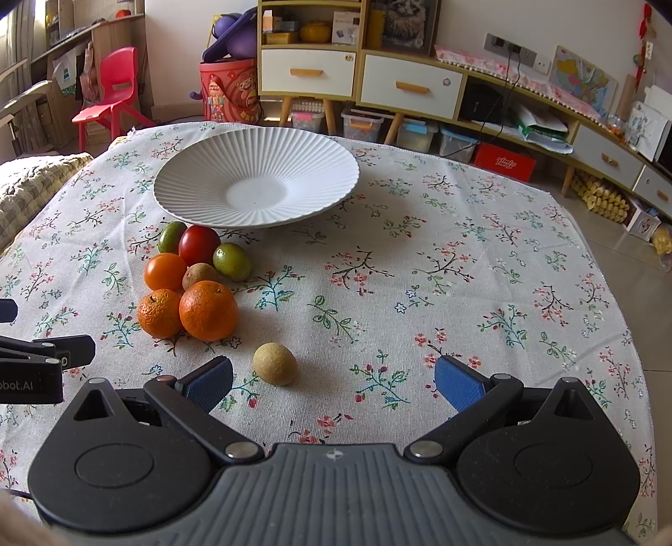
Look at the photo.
1. Which of the white plate near [185, 176] or the pale round fruit near [275, 363] is the shorter distance from the camera? Answer in a sentence.
The pale round fruit is closer.
2. What width must the gripper clear to close on the pale round fruit near [275, 363]? Tell me briefly.
Just about 0.028 meters.
3. What's the 3D distance the white plate near [185, 176] to the pale round fruit near [275, 363]? Tell me briefly.
Just about 0.233 meters.
